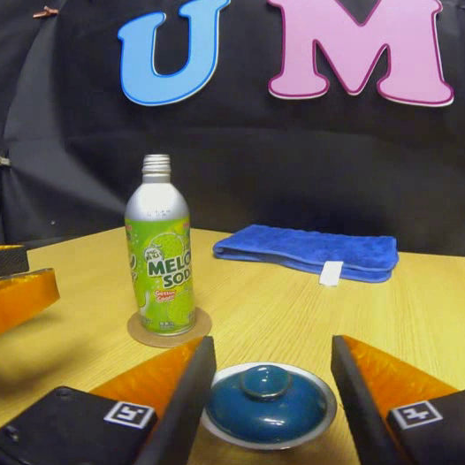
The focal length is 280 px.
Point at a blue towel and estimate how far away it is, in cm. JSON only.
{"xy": [298, 248], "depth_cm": 59.1}
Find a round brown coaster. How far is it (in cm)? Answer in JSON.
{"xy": [161, 341], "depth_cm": 25.7}
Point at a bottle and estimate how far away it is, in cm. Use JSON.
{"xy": [156, 215], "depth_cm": 25.0}
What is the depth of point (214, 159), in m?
0.706
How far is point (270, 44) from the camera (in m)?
0.542
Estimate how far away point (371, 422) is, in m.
0.067
